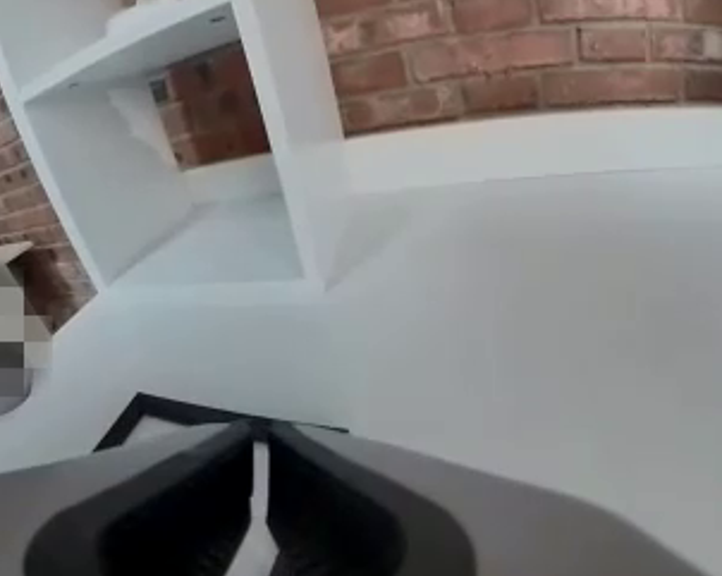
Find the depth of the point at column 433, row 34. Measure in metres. 0.443 m
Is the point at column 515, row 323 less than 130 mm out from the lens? nope
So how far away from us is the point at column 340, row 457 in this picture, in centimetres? 8.9 cm
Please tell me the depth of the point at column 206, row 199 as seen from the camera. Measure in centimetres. 53.1 cm
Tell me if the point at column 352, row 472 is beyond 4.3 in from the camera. nope
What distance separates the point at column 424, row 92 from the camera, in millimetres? 492 mm
